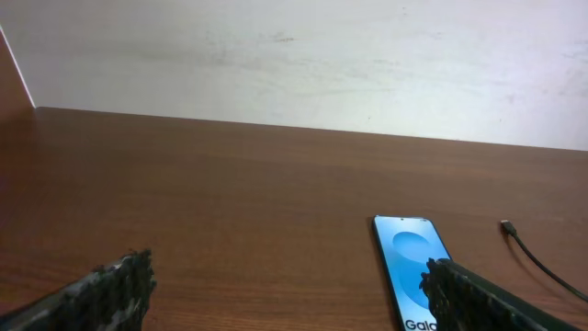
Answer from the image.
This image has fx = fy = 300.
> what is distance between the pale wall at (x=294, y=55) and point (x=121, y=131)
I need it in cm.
Roughly 35.4 cm
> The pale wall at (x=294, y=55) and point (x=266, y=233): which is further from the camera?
The pale wall at (x=294, y=55)
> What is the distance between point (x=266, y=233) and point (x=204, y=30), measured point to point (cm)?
Roughly 40.3 cm
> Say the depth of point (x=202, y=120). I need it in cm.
Roughly 62.3 cm
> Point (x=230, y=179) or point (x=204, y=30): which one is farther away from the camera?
Point (x=204, y=30)
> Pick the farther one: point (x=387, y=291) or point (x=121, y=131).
Point (x=121, y=131)
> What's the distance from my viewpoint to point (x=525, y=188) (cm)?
Roughly 46.9 cm
